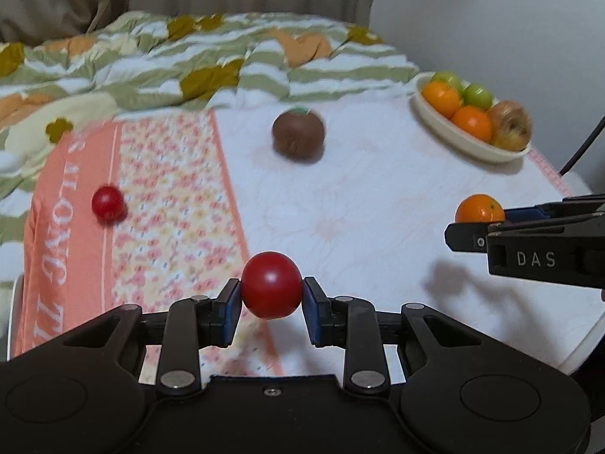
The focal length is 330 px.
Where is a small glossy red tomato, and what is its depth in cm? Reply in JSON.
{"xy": [272, 290], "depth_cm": 13.9}
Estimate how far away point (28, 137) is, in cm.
54.5
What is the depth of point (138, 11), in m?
1.07
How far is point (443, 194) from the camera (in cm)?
31.1
